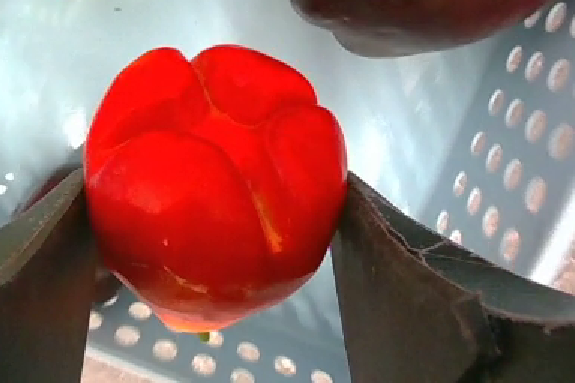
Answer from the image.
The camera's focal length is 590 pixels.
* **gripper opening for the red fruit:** 5 cm
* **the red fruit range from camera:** 11 cm
